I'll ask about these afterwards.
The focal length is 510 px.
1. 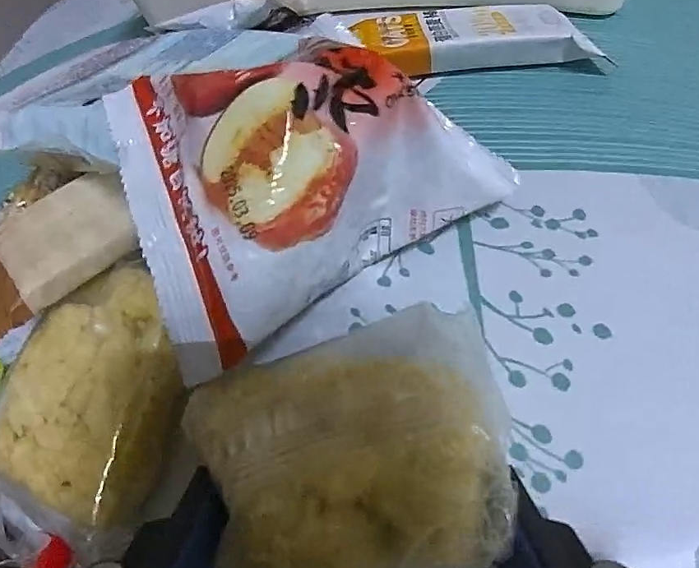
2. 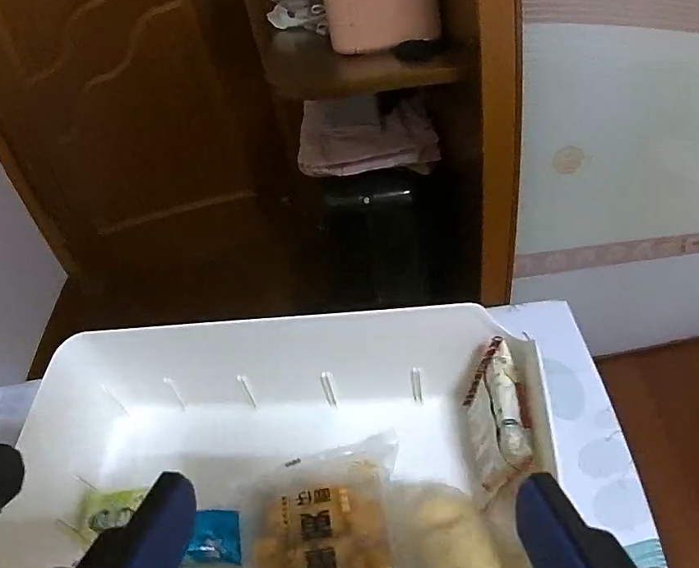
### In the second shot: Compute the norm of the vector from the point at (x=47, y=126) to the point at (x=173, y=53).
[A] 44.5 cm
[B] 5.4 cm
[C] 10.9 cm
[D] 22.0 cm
A

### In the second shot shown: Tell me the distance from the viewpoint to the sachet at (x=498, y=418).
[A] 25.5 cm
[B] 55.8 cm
A

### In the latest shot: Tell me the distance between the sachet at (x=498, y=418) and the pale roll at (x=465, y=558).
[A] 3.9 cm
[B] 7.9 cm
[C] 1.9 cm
B

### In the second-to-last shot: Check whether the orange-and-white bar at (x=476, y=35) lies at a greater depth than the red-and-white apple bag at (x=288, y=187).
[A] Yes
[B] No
A

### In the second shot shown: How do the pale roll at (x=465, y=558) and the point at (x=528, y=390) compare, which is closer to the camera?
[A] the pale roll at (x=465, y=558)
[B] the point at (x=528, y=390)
A

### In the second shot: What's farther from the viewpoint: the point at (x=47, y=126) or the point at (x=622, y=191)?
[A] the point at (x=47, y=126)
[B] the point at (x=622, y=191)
A

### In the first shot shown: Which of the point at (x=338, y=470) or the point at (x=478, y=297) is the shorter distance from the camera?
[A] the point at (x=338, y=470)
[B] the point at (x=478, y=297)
A

